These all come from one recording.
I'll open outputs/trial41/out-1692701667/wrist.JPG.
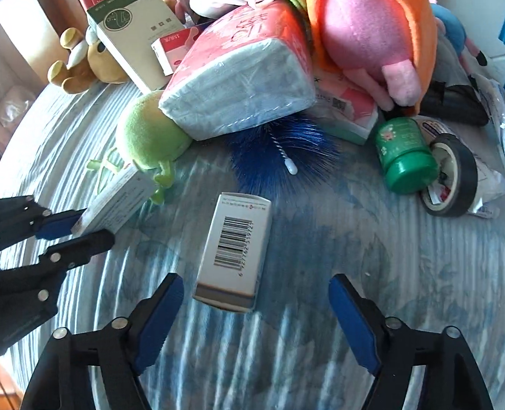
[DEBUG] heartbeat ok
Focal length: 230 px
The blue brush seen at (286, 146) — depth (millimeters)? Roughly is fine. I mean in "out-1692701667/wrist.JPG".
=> Close to 130 mm.
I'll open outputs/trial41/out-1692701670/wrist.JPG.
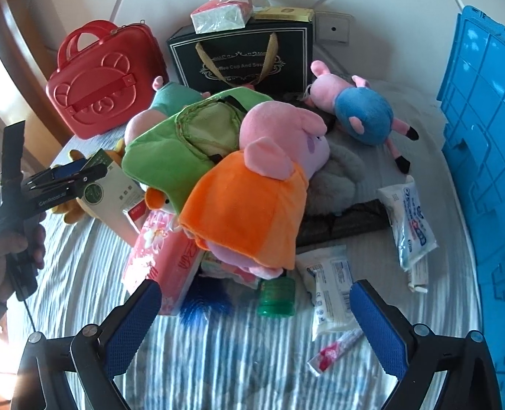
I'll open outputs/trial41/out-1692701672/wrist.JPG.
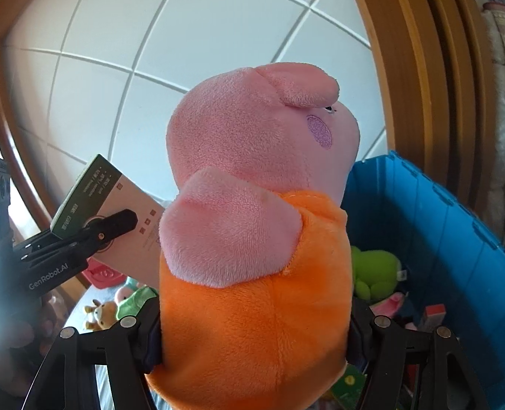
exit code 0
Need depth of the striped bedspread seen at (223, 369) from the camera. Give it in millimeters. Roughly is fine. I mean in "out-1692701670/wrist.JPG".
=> Estimated at 207 mm.
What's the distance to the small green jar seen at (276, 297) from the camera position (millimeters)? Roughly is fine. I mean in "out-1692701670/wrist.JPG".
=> Roughly 216 mm.
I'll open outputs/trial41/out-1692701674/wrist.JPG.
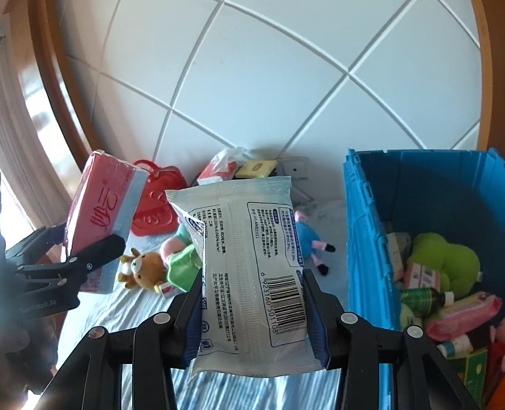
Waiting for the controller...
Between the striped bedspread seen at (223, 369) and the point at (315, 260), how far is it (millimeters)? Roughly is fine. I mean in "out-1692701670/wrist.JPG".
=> Roughly 159 mm.
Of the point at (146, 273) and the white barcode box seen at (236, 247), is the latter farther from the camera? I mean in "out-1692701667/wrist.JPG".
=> No
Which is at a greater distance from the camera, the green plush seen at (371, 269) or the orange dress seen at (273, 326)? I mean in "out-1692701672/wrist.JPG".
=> The green plush, by depth.
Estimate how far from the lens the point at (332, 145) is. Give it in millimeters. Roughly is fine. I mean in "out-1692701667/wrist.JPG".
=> The camera is 124 mm from the point at (332, 145).
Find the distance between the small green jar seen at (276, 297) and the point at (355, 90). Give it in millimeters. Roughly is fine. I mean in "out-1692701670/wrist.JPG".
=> Approximately 268 mm.
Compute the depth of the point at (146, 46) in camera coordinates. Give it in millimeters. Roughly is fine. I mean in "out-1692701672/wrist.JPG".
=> 501 mm or so.
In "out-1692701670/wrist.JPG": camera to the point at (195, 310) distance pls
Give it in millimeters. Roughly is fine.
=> 243 mm, roughly.
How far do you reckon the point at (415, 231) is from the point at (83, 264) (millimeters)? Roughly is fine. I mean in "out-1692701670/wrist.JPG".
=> I get 486 mm.
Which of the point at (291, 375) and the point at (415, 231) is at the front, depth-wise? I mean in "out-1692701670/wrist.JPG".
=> The point at (291, 375) is the nearer one.
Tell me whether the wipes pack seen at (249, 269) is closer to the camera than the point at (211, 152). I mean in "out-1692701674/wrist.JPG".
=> Yes
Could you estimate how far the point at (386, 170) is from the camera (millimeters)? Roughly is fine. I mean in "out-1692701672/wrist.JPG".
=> Roughly 435 mm from the viewpoint.
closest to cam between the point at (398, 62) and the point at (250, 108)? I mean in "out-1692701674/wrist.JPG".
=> The point at (398, 62), it seems.
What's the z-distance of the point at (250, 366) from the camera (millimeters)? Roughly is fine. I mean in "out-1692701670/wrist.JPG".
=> It's 206 mm away.
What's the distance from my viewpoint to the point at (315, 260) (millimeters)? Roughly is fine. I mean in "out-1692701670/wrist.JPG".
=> Estimated at 221 mm.
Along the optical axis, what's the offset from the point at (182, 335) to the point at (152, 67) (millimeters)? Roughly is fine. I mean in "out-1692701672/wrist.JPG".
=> The gap is 470 mm.
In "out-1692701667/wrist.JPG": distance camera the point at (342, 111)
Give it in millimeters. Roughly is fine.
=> Its depth is about 129 mm.
